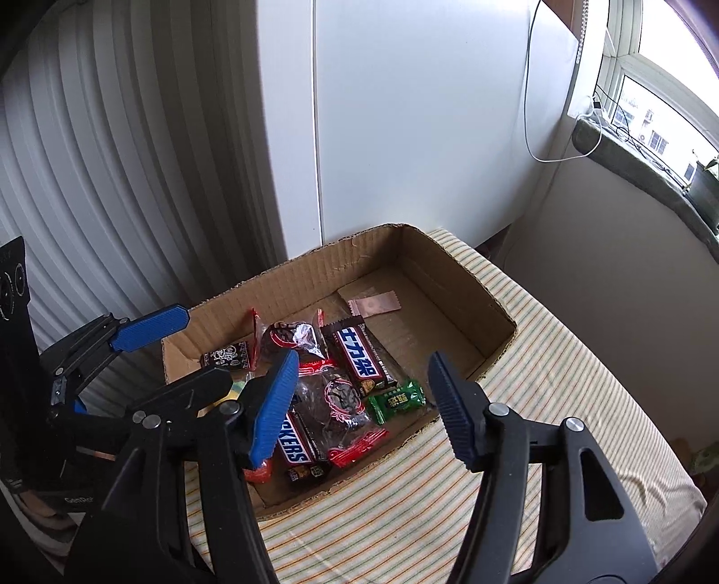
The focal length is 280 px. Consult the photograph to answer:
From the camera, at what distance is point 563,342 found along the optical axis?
24.7 centimetres

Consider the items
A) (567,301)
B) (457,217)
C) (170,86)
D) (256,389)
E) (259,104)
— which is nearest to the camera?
(256,389)

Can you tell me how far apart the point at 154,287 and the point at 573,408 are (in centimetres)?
49.2

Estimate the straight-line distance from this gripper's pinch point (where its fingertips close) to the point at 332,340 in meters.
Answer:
0.110

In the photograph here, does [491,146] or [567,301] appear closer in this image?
[491,146]

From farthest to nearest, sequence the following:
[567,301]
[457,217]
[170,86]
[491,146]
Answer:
[567,301], [457,217], [491,146], [170,86]

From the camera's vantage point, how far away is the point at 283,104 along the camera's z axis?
5.21 inches

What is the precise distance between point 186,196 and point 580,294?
0.838 metres

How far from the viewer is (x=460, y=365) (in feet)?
0.768

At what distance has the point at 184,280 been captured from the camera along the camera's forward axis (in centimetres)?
29.4

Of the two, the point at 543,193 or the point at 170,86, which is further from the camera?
the point at 543,193

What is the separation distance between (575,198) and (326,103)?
24.52 inches

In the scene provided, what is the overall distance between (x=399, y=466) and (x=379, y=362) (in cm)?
9.0

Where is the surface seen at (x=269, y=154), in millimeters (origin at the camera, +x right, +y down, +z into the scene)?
(-56, -80, 150)

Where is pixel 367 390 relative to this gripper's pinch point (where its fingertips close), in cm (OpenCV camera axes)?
(0.4, 4.7, 7.9)

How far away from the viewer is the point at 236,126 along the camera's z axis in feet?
0.602

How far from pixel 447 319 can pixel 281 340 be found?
0.526 feet

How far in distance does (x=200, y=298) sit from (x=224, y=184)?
161mm

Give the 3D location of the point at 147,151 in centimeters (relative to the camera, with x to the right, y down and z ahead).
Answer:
(-20.2, -12.6, 17.9)

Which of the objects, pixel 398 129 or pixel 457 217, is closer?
pixel 398 129

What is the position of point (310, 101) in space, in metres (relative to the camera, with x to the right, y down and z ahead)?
(-0.032, -0.115, 0.143)

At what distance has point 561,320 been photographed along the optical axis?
645 millimetres

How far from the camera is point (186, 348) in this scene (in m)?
0.204

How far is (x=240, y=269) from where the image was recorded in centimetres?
34.1

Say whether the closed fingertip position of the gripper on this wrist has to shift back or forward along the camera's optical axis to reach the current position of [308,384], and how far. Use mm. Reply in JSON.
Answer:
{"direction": "forward", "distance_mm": 66}

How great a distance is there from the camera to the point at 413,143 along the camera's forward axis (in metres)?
0.235

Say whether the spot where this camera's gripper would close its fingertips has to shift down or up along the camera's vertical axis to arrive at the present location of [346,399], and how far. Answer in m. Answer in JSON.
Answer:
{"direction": "down", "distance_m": 0.048}
